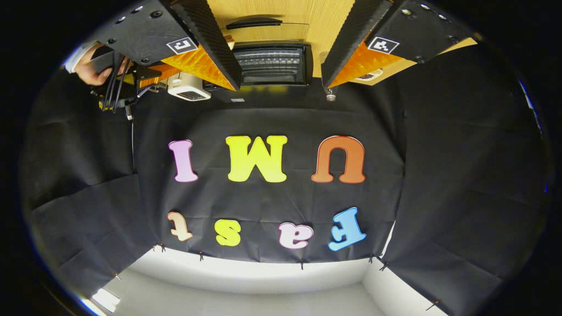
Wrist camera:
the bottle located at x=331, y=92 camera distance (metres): 0.506
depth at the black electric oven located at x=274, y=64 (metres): 0.541
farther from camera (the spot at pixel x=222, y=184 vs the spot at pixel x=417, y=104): spot at pixel x=222, y=184
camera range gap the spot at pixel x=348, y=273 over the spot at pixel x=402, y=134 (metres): 0.572
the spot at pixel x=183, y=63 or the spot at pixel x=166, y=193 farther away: spot at pixel x=166, y=193
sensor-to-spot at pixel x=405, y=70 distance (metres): 0.680
